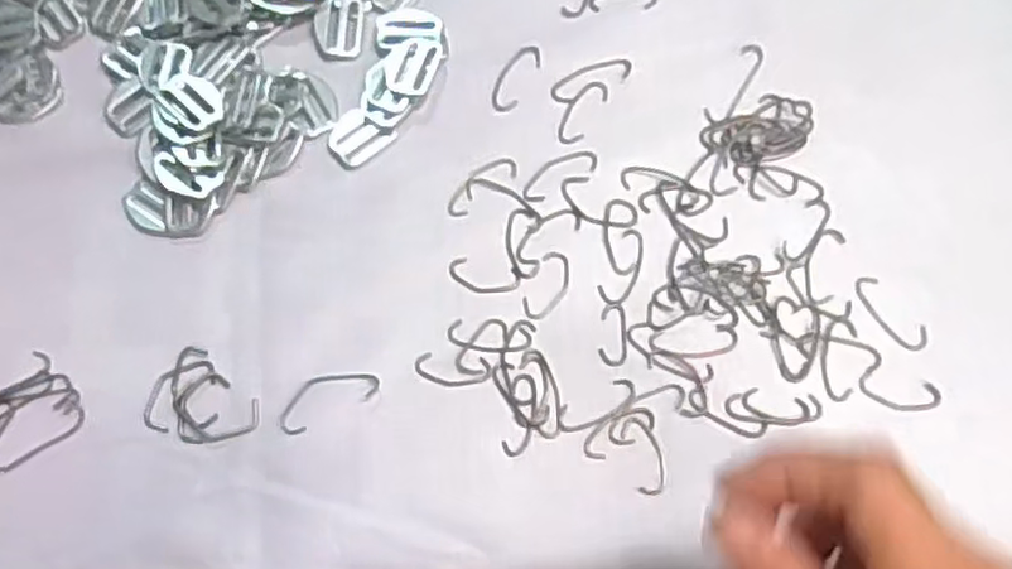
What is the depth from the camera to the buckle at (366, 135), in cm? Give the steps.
Edges: (345, 168), (392, 126)
Physical size across the view ≈ 3.0 cm
Apparent size = sqrt((392 - 345)^2 + (168 - 126)^2) = 63 px
Focal length ≈ 840 px
Depth = focal length * physical size / apparent size = 840 * 3.0 / 63 = 40.0 cm
